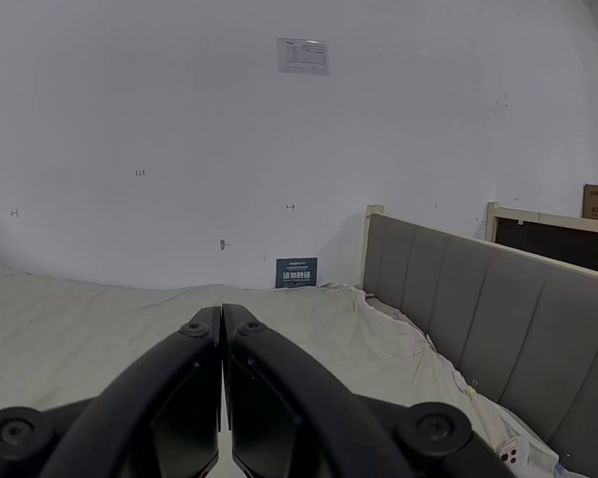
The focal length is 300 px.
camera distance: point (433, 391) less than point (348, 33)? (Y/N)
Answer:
Y
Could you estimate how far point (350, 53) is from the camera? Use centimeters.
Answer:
113.2 cm
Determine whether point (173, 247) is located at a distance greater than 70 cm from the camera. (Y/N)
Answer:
Y
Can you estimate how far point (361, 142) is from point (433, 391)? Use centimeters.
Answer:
98.7 cm
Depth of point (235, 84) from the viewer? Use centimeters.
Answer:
103.9 cm
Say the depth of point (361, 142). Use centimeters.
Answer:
122.6 cm
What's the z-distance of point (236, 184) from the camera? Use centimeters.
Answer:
112.6 cm
